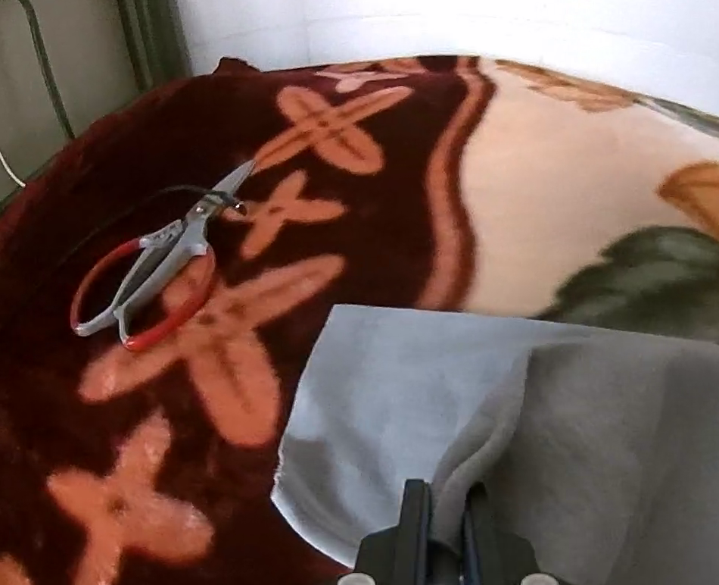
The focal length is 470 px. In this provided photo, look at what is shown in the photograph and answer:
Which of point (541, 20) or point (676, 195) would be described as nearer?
point (676, 195)

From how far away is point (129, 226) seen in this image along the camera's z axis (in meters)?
0.347

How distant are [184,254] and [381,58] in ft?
1.456

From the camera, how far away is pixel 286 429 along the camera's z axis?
20.2 cm

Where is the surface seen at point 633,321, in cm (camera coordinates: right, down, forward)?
(15.9, 1.2, 23.9)

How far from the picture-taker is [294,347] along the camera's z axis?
0.250m

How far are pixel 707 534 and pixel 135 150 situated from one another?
514 millimetres

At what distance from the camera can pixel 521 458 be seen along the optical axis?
14.2 centimetres

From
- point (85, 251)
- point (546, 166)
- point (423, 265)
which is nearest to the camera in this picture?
point (423, 265)

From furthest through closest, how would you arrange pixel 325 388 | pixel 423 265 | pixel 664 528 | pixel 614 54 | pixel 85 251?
pixel 614 54
pixel 85 251
pixel 423 265
pixel 325 388
pixel 664 528

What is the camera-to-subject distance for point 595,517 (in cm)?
13.1

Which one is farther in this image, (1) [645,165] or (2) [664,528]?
(1) [645,165]

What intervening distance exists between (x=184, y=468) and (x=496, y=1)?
61.2 cm

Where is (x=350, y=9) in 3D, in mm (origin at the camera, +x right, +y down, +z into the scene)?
(-30, -399, 567)

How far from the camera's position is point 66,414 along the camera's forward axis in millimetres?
228

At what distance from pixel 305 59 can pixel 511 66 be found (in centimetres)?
29.8

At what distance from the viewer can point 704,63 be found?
452mm

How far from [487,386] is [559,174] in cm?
22.3

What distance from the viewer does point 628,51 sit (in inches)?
19.30

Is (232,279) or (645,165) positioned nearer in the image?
(232,279)

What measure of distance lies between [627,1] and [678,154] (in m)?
0.266

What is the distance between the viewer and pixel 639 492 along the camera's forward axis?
5.42 inches

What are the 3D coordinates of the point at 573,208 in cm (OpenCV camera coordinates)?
(15.7, -6.9, 32.1)
